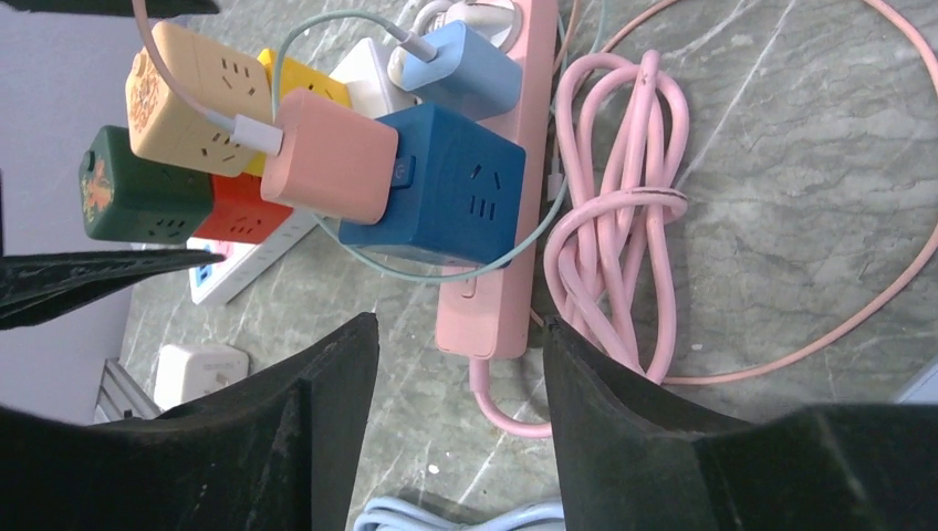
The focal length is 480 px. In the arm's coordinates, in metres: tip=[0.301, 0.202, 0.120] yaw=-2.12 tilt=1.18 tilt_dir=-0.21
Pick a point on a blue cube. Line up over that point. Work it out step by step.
Blue cube: at (447, 226)
Spot straight below the gripper: (609, 334)
Gap right in the image: about -0.030 m
Gap up in the image: about 0.043 m
Image right, in the arm's axes = (cos(yaw), sin(yaw)) = (cos(-2.12), sin(-2.12)) = (-0.522, -0.853)
Image up, in the arm's axes = (-sin(yaw), cos(yaw)) = (0.853, -0.522)
Move = gap right * image right + gap up * image up = -0.030 * (-0.522, -0.853) + 0.043 * (0.853, -0.522) = (0.052, 0.003) m
Goal = tip + move = (0.301, 0.202) + (0.052, 0.003) = (0.353, 0.205) m
Length of the move = sqrt(0.052^2 + 0.003^2) = 0.052 m
Lined up before moving (within 0.02 m)? 0.052 >= 0.02, so no
